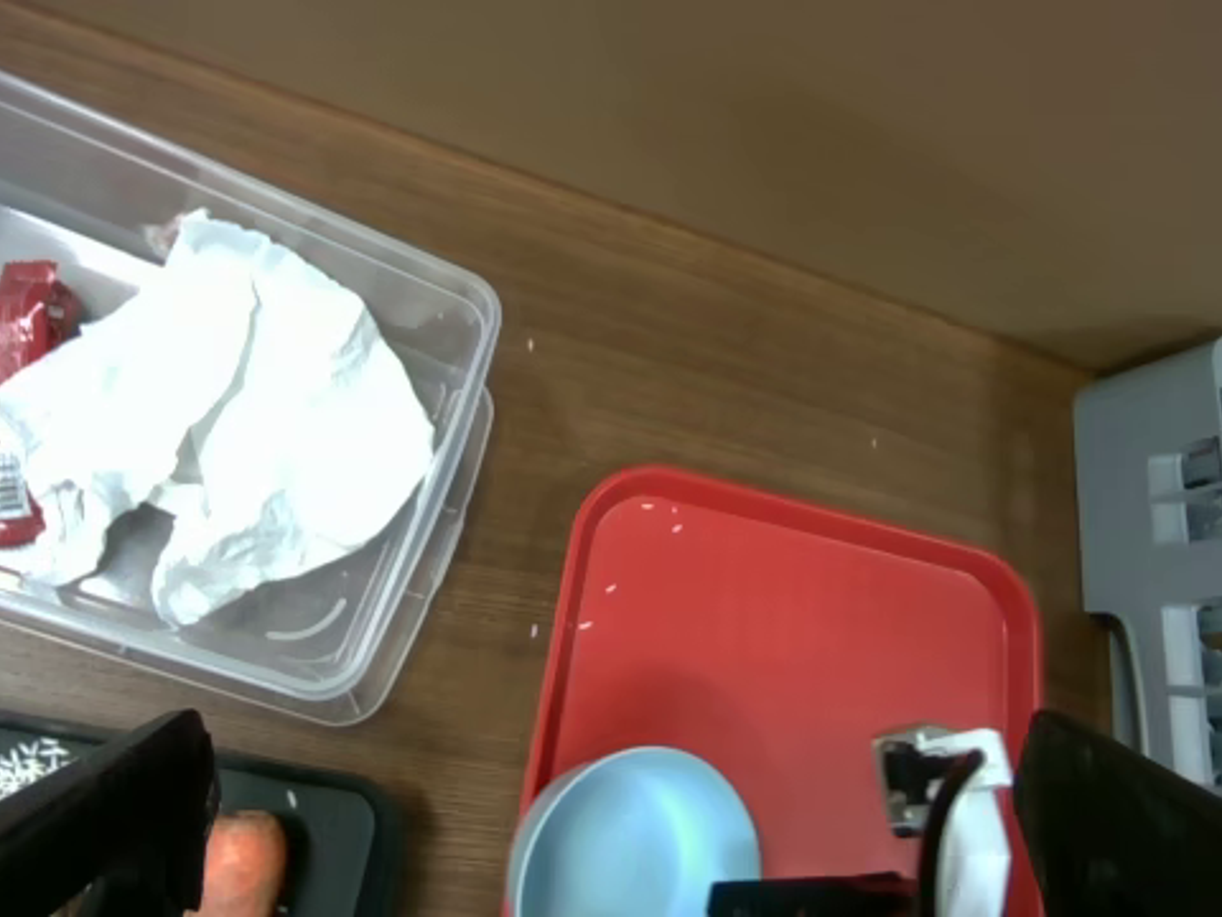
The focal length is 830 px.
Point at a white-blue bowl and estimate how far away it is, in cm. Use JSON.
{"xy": [635, 836], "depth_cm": 39.8}
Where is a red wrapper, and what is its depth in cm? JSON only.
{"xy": [14, 329], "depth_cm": 36.2}
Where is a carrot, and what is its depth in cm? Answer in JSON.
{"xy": [245, 864], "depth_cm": 32.7}
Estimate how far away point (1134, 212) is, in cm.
43.4
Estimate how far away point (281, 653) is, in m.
0.38
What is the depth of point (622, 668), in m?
0.43
